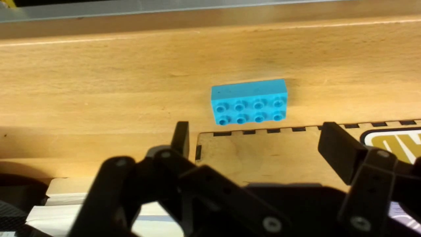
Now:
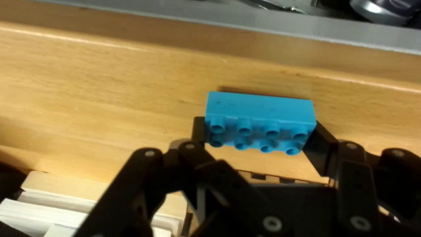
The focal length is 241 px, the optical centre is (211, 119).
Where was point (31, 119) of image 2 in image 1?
[48, 124]
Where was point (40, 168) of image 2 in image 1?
[60, 174]
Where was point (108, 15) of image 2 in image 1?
[100, 18]
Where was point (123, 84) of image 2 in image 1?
[122, 71]
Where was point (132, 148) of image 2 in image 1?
[139, 132]
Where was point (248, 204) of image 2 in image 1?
on the gripper
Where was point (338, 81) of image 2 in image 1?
[287, 29]
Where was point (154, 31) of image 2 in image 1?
[139, 22]
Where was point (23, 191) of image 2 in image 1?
[48, 197]
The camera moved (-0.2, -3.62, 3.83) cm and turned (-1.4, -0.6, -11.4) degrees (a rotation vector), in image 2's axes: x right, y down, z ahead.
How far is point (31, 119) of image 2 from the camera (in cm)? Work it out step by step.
Same point in image 1: (48, 124)
Lens distortion: small
With the camera's turn undone = (48, 124) rotated by (1.4, 0.6, 11.4) degrees = (54, 86)
Parallax in y = 86 − 119 = -33 px
Pixels from centre = 86 − 119 = -33 px
Depth = (focal length × move down − pixels from centre × move ahead) / parallax = (241 × (-3.62) − (-33) × 3.83) / (-33) = (-872.42 − (-126.39)) / (-33) = -746.03 / (-33) = 22.6 cm
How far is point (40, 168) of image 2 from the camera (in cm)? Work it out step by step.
Same point in image 1: (60, 174)
Lens distortion: small
With the camera's turn undone = (60, 174) rotated by (1.4, 0.6, 11.4) degrees = (57, 137)
Parallax in y = 137 − 168 = -31 px
Pixels from centre = 137 − 119 = 18 px
Depth = (focal length × move down − pixels from centre × move ahead) / parallax = (241 × (-3.62) − 18 × 3.83) / (-31) = (-872.42 − 68.94) / (-31) = -941.36 / (-31) = 30.4 cm
